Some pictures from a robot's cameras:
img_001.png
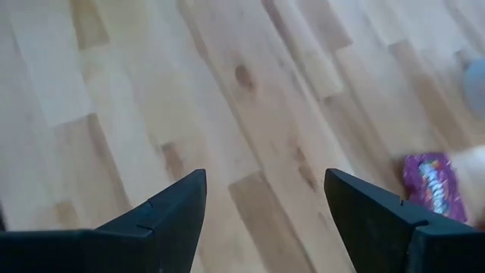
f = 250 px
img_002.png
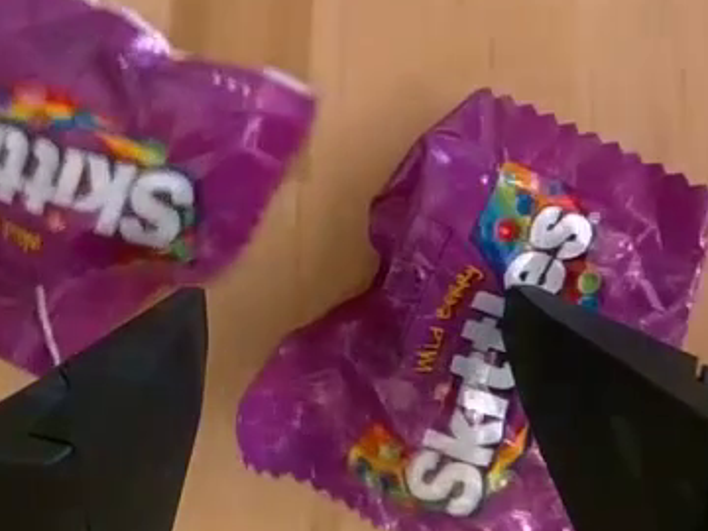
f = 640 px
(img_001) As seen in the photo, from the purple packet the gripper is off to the left.
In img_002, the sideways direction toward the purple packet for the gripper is left.
